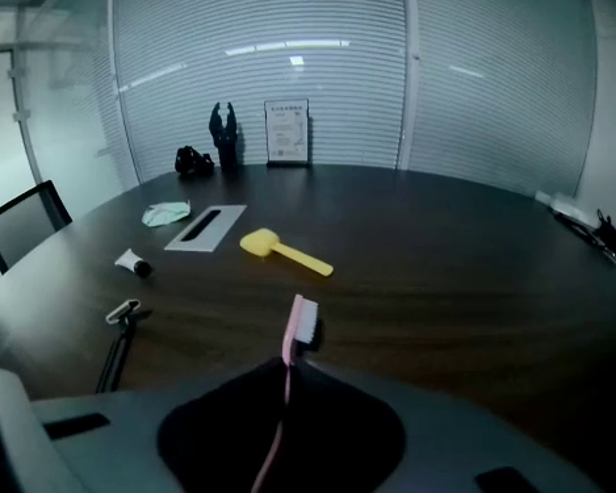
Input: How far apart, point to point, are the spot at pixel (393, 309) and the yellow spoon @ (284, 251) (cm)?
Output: approx. 13.2 centimeters
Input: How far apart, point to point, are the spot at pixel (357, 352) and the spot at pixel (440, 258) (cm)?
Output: approx. 18.9 centimeters
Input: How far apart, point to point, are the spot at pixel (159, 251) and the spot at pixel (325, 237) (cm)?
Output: approx. 23.8 centimeters
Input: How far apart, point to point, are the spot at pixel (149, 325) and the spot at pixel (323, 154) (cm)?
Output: approx. 81.8 centimeters
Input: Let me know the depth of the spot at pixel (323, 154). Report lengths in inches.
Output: approx. 31.0 inches
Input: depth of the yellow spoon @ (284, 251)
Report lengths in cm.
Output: approx. 23.0 centimeters
